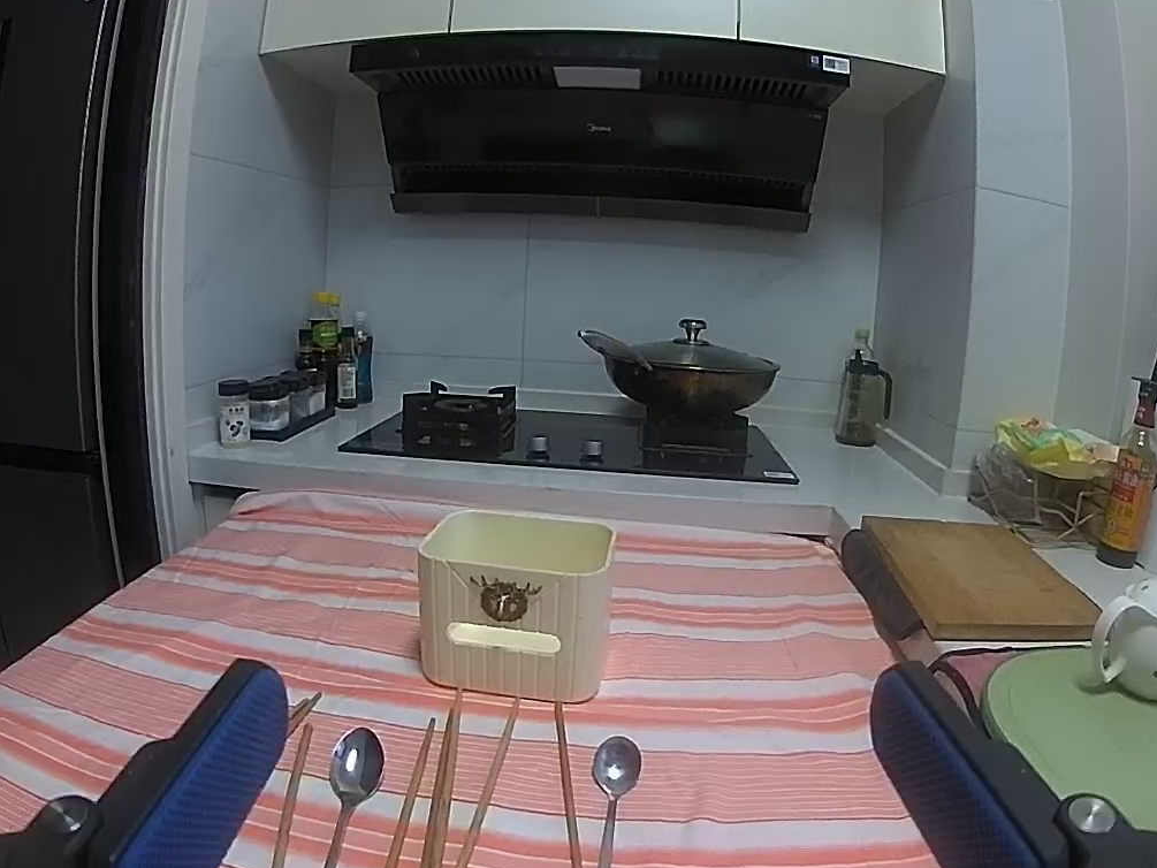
- Quick check: width of the ribbed cream box? I need it in mm. Roughly is fine.
- The ribbed cream box is roughly 158 mm across.
- If you measured straight from the kettle located at (1154, 636) to the ribbed cream box located at (515, 589) with a ruler, what would you get? I need it in mm. Roughly is fine.
- The kettle located at (1154, 636) and the ribbed cream box located at (515, 589) sit about 528 mm from each other.
